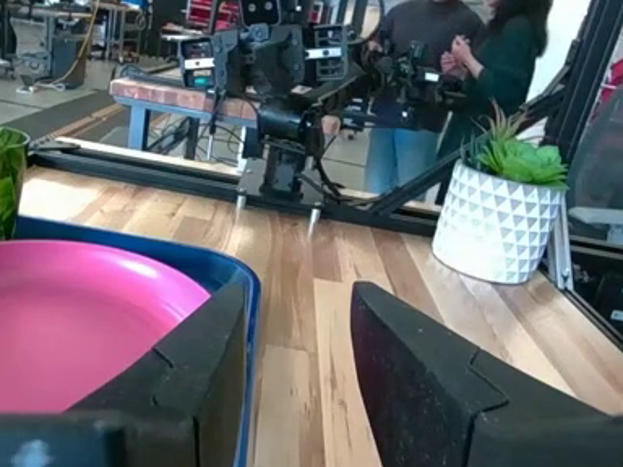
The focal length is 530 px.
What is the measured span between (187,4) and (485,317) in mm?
4722

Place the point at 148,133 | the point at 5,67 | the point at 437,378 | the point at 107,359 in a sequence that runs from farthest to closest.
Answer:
1. the point at 5,67
2. the point at 148,133
3. the point at 107,359
4. the point at 437,378

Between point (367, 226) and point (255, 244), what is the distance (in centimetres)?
21.2

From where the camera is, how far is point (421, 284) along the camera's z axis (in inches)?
24.42

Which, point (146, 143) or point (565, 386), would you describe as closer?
point (565, 386)

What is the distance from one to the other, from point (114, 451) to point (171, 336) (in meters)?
0.043

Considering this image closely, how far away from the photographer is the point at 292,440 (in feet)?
1.133

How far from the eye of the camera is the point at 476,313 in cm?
58.1

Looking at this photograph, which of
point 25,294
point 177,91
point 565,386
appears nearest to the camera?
point 25,294

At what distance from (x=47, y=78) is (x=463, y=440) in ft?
17.615

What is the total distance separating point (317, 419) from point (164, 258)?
238 mm

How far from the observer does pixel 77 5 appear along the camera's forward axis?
455.3 centimetres

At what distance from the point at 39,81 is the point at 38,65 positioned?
22.7 centimetres

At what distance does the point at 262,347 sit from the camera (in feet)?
1.422

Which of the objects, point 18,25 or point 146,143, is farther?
point 18,25

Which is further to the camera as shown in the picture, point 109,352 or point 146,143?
point 146,143

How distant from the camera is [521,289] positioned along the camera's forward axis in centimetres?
67.4

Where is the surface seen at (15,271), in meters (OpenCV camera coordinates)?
(-0.244, 0.032, 0.411)

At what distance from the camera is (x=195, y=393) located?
62 millimetres

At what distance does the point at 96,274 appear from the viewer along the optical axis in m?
0.436

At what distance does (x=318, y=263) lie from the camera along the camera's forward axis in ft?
2.031

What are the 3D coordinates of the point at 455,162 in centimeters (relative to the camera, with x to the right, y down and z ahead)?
(19.3, -9.7, 73.5)

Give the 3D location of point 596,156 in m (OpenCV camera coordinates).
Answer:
(1.092, -0.300, 2.131)
